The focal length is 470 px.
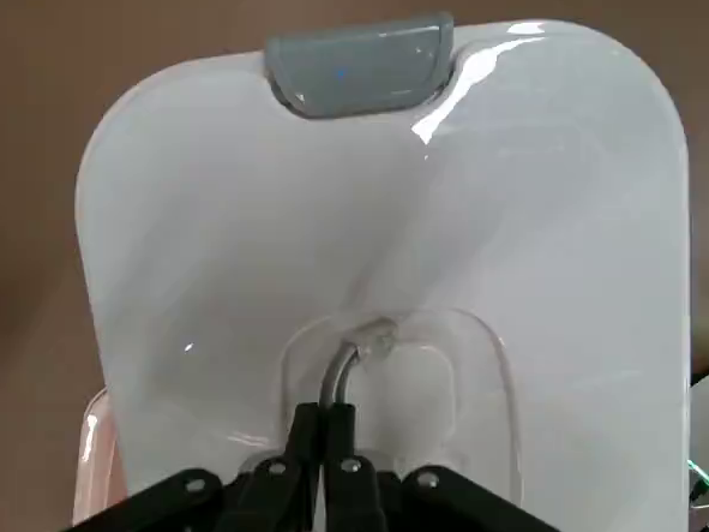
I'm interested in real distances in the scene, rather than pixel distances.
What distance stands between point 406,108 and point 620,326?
0.393 ft

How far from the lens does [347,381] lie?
178 mm

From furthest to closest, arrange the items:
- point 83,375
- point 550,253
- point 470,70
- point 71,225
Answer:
point 83,375 > point 71,225 > point 550,253 > point 470,70

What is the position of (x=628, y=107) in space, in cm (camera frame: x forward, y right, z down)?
(16.1, 9.6, -5.5)

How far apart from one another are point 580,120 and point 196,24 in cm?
34.6

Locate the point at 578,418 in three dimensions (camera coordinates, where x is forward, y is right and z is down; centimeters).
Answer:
(18.8, 9.1, 6.2)

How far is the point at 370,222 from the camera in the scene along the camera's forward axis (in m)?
0.172

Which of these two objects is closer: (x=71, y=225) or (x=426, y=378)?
(x=426, y=378)

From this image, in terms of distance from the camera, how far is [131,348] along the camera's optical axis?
0.169m

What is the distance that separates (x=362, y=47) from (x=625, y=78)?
0.091 meters

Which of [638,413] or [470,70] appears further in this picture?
[638,413]

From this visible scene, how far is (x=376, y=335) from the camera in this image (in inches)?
7.10

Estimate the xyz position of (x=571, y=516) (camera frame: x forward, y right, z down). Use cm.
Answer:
(19.0, 8.9, 10.3)

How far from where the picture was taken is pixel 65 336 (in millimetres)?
481

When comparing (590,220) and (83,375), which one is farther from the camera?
(83,375)

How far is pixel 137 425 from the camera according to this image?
0.172m

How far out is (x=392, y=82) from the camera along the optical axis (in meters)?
0.157

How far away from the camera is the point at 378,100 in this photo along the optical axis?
0.159 metres

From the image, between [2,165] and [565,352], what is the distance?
0.477 metres

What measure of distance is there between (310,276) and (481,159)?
0.076 metres

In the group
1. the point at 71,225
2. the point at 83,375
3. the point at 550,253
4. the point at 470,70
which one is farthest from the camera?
the point at 83,375

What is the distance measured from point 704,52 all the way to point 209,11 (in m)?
0.460

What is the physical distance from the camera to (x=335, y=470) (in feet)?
0.357
